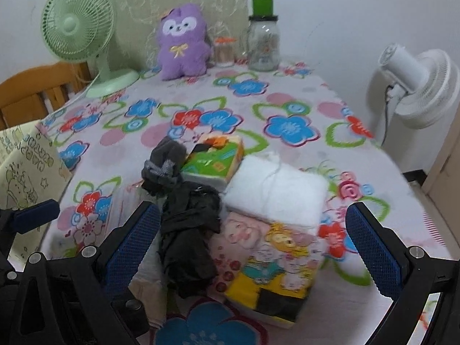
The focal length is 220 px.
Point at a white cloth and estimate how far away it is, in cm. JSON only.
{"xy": [269, 191], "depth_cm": 19.3}
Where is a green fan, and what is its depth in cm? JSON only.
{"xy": [79, 13], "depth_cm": 32.2}
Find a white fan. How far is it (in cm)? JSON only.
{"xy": [424, 88], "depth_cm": 50.4}
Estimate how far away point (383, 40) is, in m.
0.628
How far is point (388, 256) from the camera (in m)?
0.063
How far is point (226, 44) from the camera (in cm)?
53.9
